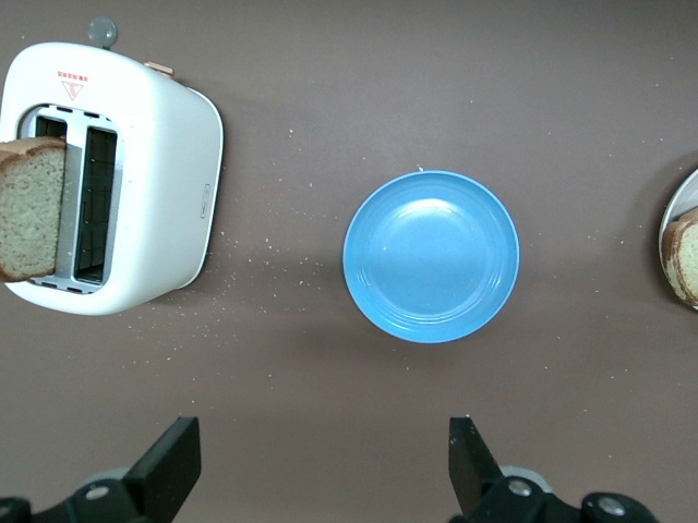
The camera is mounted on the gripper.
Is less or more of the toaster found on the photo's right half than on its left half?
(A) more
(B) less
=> B
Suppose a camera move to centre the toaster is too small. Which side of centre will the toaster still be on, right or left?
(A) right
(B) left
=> B
